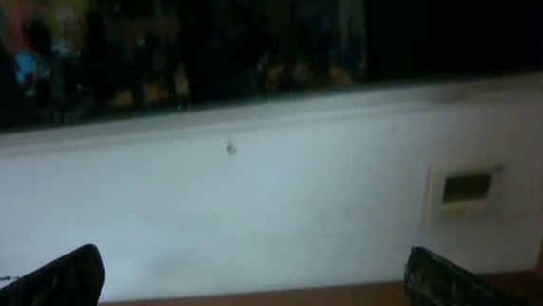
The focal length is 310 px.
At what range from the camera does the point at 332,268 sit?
65.3 cm

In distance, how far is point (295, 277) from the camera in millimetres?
646

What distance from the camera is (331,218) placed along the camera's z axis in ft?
1.956

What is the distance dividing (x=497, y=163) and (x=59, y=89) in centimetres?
76.7

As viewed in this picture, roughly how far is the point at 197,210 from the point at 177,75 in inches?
9.79

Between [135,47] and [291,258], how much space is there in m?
0.491

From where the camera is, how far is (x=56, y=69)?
0.497 m

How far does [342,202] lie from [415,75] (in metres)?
0.251

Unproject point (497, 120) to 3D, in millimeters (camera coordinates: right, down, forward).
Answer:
(366, -53, 515)

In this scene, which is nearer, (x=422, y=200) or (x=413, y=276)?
(x=413, y=276)

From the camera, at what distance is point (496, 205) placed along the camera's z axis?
0.589 m

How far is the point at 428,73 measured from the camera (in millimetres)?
514

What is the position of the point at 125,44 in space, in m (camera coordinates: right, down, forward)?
(-0.237, -0.176, 0.485)

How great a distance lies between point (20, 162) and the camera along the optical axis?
527 mm

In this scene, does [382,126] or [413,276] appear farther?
[382,126]

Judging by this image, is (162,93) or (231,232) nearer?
(162,93)

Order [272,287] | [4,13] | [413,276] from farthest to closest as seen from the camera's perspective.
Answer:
[272,287]
[4,13]
[413,276]

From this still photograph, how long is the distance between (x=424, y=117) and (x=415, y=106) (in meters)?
0.026

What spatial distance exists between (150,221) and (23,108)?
30.4cm

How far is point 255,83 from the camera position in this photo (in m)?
0.515

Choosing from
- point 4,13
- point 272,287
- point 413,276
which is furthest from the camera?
point 272,287

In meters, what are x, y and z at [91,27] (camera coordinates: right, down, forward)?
(-0.287, -0.201, 0.473)

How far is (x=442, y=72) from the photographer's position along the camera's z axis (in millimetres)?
513
